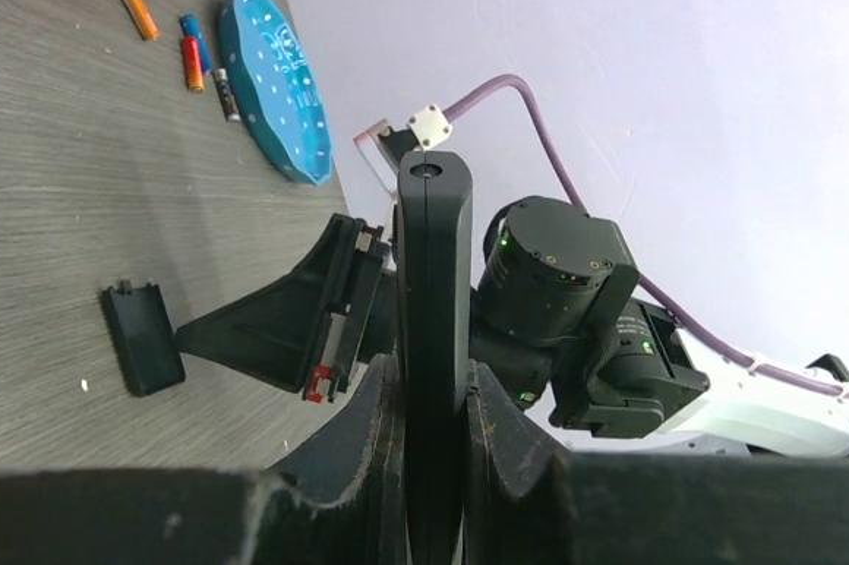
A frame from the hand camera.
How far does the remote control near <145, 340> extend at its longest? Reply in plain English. It measures roughly 59 millimetres.
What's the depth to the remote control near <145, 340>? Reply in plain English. I'd estimate 298 millimetres.
